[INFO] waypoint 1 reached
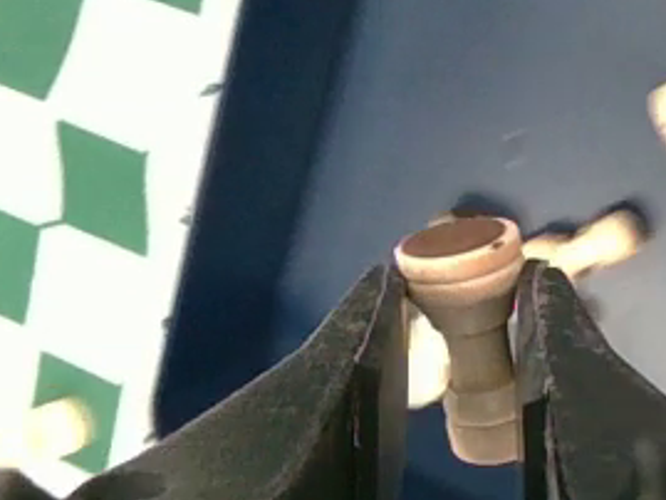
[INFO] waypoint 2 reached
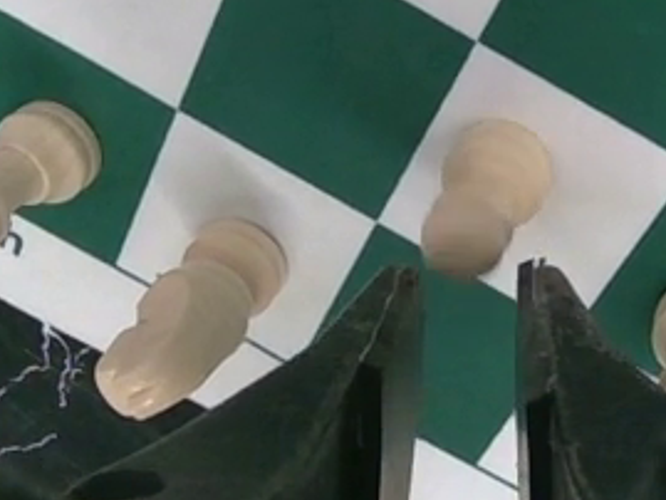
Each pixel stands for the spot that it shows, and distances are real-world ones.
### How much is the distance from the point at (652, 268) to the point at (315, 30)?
Straight-line distance, the point at (652, 268) to the point at (315, 30): 0.064 metres.

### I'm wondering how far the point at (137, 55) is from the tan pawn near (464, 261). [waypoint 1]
The 3D distance between the tan pawn near (464, 261) and the point at (137, 55) comes to 0.185 metres.

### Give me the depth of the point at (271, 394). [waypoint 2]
The distance between the lens and the point at (271, 394) is 0.099 metres.

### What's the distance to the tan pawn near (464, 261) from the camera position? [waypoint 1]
From the lens, the tan pawn near (464, 261) is about 0.137 metres away.

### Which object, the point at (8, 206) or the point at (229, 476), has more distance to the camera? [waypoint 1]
Checking the point at (8, 206) against the point at (229, 476), the farther from the camera turns out to be the point at (8, 206).

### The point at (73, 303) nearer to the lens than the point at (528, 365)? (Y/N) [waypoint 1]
N.

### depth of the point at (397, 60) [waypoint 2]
The distance between the lens and the point at (397, 60) is 0.162 metres.

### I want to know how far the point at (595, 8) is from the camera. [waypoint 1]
The photo places the point at (595, 8) at a depth of 0.237 metres.

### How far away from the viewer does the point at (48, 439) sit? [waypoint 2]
The range from the camera to the point at (48, 439) is 0.236 metres.

